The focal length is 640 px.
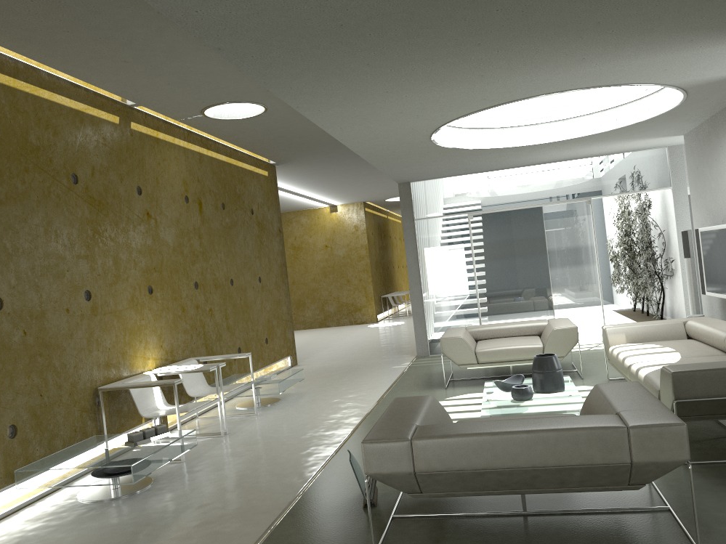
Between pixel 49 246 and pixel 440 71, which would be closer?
pixel 440 71

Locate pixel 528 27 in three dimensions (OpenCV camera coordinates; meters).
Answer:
(0.97, -1.43, 3.76)

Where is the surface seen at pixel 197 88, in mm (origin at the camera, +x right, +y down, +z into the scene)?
(-1572, -1745, 6127)

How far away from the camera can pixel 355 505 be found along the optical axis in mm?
3871

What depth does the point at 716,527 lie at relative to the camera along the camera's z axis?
304cm

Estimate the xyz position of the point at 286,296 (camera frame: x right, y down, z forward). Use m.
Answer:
(-1.24, 0.40, 10.47)

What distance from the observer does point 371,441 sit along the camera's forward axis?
123 inches

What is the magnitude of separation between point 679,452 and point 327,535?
1817 mm

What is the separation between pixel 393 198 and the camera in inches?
712

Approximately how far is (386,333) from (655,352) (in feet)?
29.2

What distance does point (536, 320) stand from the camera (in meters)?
7.75

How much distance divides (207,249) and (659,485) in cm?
570

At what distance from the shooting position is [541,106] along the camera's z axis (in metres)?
7.02

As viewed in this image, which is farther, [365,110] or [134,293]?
[134,293]

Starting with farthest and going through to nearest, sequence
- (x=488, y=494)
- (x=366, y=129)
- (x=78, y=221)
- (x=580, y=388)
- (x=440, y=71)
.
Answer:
(x=580, y=388) → (x=366, y=129) → (x=78, y=221) → (x=440, y=71) → (x=488, y=494)

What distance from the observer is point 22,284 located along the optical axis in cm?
476

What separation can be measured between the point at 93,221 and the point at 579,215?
667 cm

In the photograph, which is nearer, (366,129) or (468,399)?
(366,129)

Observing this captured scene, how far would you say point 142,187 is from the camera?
21.5ft

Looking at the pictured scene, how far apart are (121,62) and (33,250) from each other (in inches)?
65.6

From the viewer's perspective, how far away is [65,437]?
503 cm

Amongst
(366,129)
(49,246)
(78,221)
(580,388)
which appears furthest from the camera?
(580,388)

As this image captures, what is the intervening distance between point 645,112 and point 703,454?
4147 mm
